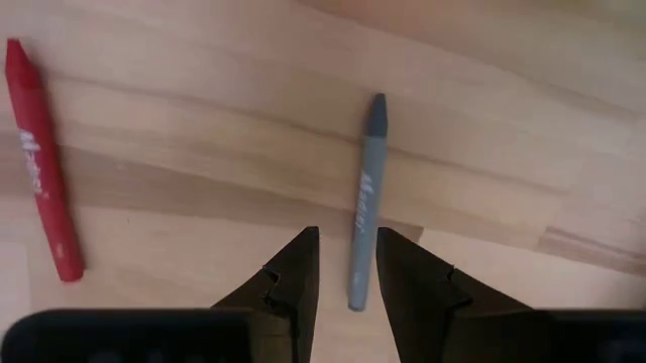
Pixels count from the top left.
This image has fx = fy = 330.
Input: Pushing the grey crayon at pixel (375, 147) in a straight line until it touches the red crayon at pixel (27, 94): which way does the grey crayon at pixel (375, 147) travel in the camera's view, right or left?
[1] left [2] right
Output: 1
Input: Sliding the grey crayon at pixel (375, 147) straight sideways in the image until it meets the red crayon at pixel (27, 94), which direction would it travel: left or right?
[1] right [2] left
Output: 2
